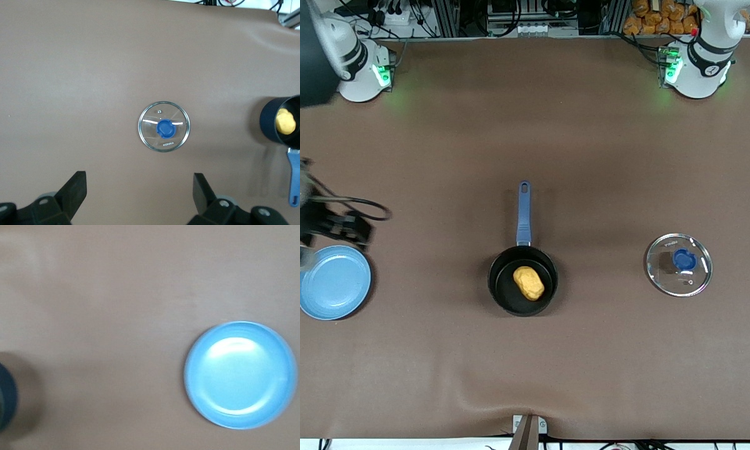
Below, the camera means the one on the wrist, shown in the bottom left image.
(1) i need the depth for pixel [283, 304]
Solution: 22.7 in
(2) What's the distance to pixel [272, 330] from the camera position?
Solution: 22.7 in
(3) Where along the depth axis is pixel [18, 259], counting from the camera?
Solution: 22.4 in
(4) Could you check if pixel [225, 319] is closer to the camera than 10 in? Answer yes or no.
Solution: no
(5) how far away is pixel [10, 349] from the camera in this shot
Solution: 22.4 in
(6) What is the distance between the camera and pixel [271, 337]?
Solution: 22.1 in
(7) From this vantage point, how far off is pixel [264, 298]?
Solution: 22.7 in
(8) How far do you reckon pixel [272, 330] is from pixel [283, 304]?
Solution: 2.1 in
